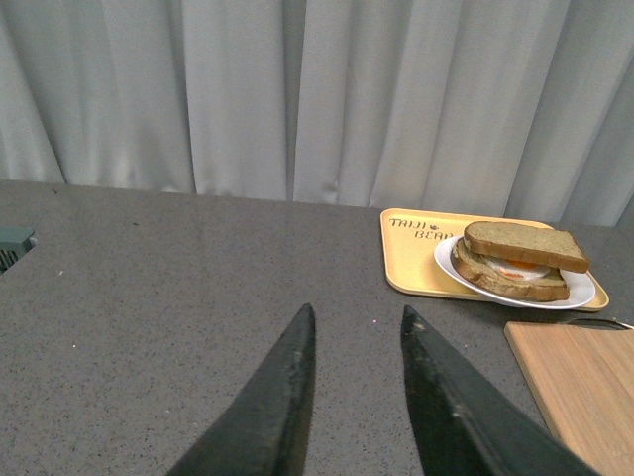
Given 9 cm, is the surface at <221, 433> nearer the camera than that? Reply YES or NO.
YES
Given 11 cm, is the surface at <426, 383> nearer the camera than that? Reply YES or NO.
YES
Given 34 cm, is the surface at <203, 160> nearer the camera than that? Reply YES or NO.
NO
Given 140 cm, is the surface at <43, 39> nearer the camera than that? Reply YES or NO.
YES
Given 3 cm, is the surface at <245, 456> nearer the camera than that? Reply YES or NO.
NO
Given 4.4 cm, is the surface at <301, 335> nearer the camera than that? Reply YES or NO.
NO
